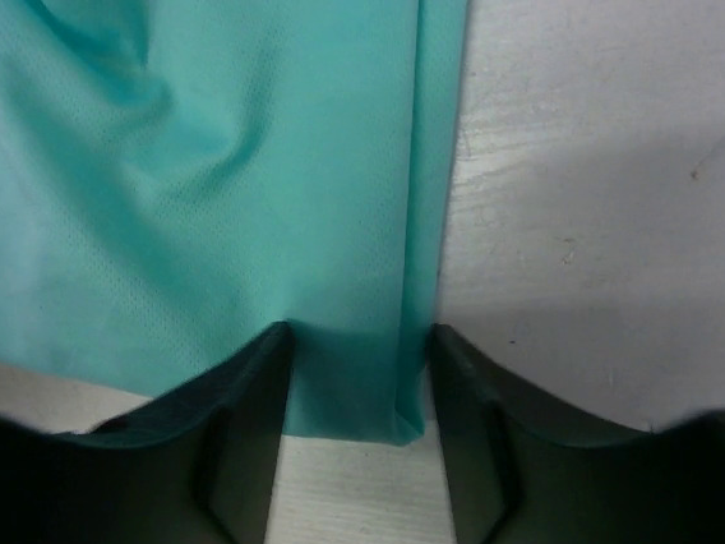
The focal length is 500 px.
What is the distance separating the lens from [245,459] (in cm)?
9.6

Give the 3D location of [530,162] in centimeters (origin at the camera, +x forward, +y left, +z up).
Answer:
(13.4, -4.5, 2.9)

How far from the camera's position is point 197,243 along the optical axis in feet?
0.51

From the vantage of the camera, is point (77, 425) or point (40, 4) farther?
point (77, 425)

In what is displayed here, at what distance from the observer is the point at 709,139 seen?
0.12 meters

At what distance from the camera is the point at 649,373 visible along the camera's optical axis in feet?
0.44

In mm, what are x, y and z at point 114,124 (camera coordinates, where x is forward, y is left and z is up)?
(154, 77, 46)

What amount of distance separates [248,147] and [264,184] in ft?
0.04

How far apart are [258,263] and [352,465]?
7.2 centimetres

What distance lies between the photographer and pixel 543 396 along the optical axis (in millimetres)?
88

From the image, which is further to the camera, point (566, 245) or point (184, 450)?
point (566, 245)

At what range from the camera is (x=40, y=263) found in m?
0.16

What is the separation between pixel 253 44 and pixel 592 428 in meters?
0.13

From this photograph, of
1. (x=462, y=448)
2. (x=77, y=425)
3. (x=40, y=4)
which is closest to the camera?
(x=462, y=448)

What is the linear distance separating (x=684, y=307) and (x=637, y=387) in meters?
0.02

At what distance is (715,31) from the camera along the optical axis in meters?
0.12

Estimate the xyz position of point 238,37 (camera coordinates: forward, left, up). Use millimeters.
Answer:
(143, 36, 67)

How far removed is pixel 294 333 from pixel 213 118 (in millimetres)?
69

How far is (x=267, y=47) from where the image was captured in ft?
0.47

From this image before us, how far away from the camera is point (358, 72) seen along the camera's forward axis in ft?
0.45

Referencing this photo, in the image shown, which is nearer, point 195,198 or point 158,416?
point 158,416

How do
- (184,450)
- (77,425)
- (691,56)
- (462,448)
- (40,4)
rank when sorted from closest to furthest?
(184,450), (462,448), (691,56), (40,4), (77,425)

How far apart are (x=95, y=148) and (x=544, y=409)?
0.490 feet
